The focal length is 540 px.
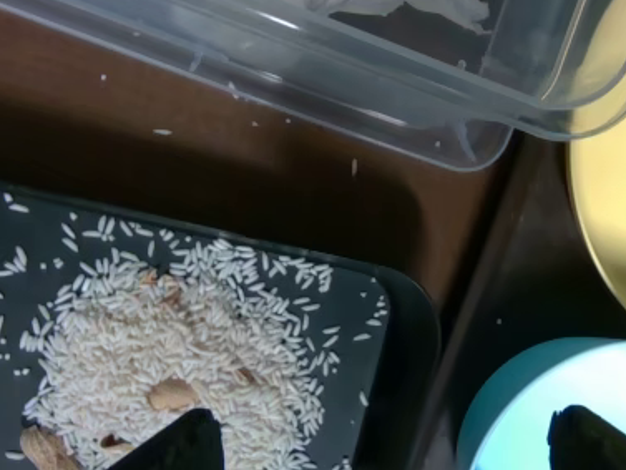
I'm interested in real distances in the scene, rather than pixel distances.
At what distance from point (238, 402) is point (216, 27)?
0.451 feet

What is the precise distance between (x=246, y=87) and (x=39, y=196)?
0.275 feet

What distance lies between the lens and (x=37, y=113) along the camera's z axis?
0.207m

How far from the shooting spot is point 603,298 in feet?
0.712

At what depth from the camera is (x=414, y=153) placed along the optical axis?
0.210m

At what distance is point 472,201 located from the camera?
0.214 m

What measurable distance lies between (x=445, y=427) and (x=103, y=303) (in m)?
0.143

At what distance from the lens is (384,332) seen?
21.6cm

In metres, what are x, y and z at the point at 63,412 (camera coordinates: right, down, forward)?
(-0.091, 0.066, 0.211)

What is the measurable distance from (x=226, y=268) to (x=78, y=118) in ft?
0.246

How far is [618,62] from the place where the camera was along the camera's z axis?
0.666 ft

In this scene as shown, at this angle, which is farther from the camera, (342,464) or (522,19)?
(342,464)

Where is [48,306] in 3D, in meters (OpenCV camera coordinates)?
(-0.096, 0.026, 0.210)

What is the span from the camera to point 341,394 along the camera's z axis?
0.218 m

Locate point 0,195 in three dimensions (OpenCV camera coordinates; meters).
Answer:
(-0.110, -0.014, 0.206)

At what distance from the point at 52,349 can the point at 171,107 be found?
100 millimetres

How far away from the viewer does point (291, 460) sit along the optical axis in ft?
0.719

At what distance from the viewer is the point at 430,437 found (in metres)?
0.220

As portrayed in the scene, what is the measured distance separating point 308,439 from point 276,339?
4.4 centimetres
